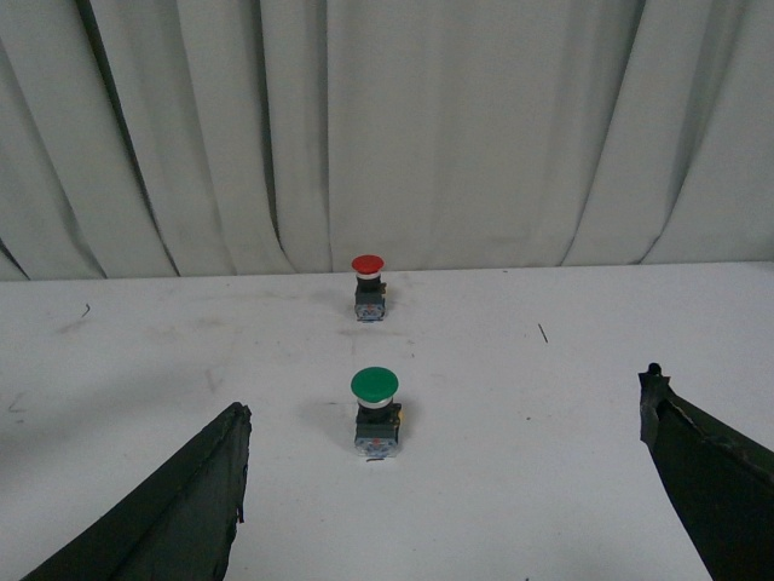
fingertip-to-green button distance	292 mm
